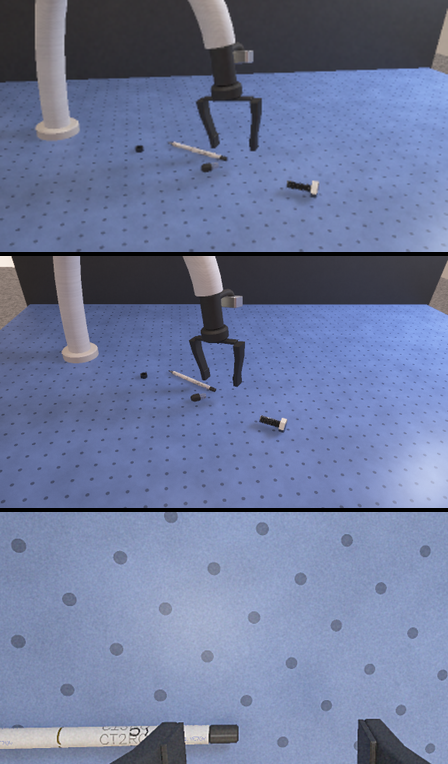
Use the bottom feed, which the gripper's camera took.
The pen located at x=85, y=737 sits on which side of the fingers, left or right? Left
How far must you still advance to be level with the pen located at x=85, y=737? Approximately 0.010 m
